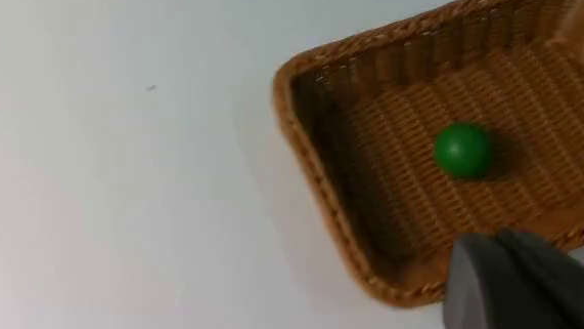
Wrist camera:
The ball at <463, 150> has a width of 4.2 centimeters.
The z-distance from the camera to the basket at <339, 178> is 49.0 centimeters.
